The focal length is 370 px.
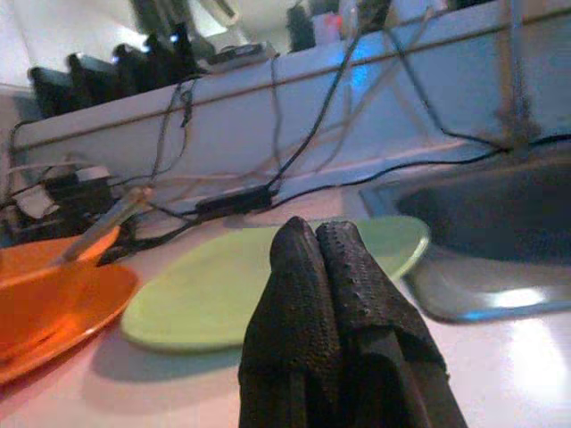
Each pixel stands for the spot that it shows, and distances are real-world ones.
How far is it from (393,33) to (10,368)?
590mm

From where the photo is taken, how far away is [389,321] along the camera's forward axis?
61mm

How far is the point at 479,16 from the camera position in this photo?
0.531 m

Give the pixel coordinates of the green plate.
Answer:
(214,290)

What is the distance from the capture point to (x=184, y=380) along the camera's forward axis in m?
0.187

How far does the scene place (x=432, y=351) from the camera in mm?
61

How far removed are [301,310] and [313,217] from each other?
1.351 feet

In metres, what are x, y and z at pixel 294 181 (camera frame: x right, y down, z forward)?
(0.011, -0.057, 0.642)

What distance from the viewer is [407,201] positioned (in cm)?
49.9

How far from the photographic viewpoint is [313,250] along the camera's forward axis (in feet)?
0.264

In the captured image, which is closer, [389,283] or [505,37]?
[389,283]

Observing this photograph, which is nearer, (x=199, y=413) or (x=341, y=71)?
(x=199, y=413)

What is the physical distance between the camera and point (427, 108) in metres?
0.583

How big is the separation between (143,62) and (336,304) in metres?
0.755

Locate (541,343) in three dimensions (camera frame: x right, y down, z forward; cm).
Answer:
(10.9, 5.7, 15.6)

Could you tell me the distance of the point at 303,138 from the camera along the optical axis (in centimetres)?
60.9

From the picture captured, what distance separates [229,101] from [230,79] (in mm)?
34

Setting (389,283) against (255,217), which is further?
(255,217)
